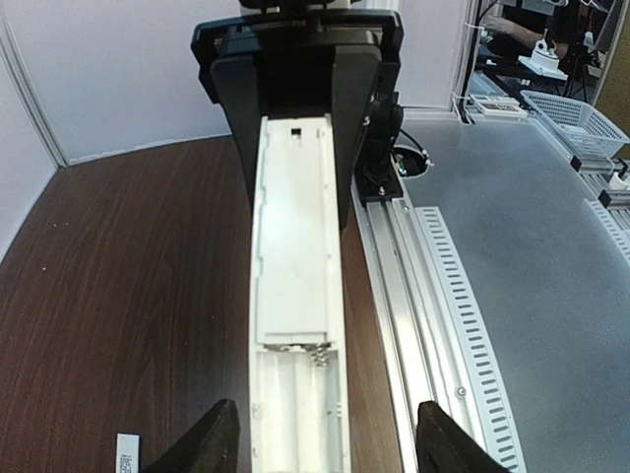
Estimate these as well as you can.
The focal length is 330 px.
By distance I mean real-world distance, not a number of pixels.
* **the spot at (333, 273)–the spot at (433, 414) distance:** 5.2 cm
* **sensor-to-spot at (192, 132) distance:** 66.5 cm
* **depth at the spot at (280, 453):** 8.3 cm
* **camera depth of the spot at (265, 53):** 12.6 cm
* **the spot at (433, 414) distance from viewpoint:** 8.0 cm
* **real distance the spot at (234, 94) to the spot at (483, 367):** 35.6 cm
